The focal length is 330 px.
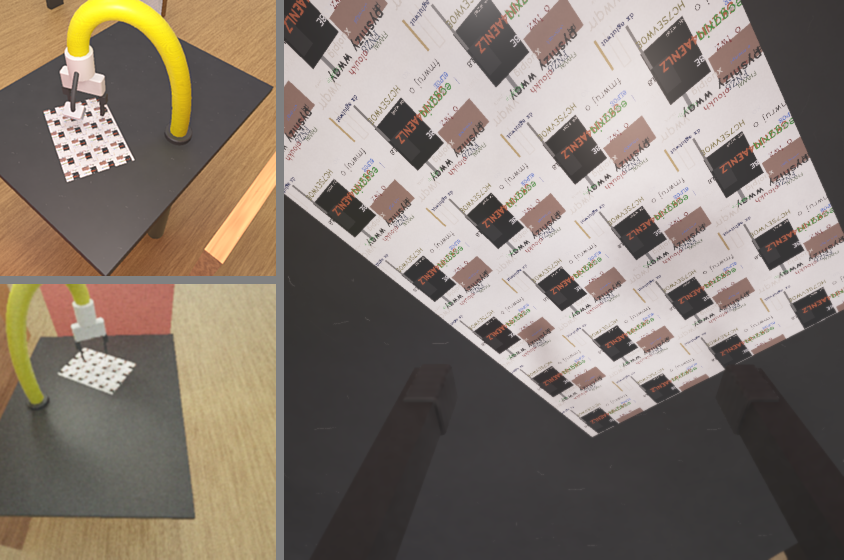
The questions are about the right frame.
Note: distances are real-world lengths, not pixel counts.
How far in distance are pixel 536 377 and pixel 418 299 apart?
0.095 meters

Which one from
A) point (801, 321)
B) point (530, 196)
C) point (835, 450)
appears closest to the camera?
point (530, 196)

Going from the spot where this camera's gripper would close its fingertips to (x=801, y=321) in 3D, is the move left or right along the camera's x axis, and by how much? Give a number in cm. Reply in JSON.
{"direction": "right", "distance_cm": 14.1}

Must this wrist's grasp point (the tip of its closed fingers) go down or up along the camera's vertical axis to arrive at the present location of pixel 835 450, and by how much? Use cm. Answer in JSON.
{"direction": "down", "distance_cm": 10.8}

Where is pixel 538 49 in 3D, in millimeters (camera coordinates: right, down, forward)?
(-11, -96, 136)

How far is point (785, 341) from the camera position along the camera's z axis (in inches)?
8.45

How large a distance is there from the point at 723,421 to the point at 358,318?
10.67 inches

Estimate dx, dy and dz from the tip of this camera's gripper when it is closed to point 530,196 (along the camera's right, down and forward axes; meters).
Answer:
(-0.025, -0.077, 0.057)

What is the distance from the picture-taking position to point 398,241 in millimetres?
179

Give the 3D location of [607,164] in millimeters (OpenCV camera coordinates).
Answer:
(21, -56, 159)

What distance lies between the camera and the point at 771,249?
182mm

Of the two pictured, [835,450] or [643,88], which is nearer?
[643,88]

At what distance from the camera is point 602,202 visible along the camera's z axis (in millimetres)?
168

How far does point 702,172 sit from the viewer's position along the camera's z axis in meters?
0.161

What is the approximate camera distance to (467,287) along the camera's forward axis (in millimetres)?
194

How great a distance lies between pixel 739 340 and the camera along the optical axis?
21.4 cm

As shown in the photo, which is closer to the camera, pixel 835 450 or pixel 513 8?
pixel 513 8

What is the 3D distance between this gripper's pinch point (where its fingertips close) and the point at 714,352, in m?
0.144

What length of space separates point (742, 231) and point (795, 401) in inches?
6.06

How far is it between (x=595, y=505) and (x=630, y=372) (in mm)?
178

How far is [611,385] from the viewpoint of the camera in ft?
0.770

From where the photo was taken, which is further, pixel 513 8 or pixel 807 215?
pixel 807 215

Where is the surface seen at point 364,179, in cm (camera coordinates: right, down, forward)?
(-9.9, -5.0, 16.3)

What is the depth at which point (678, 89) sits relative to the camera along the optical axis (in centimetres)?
14.3

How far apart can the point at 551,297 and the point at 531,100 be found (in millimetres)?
104

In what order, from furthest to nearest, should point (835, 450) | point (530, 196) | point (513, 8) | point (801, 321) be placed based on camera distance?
point (835, 450) → point (801, 321) → point (530, 196) → point (513, 8)

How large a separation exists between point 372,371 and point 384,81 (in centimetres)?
18.2
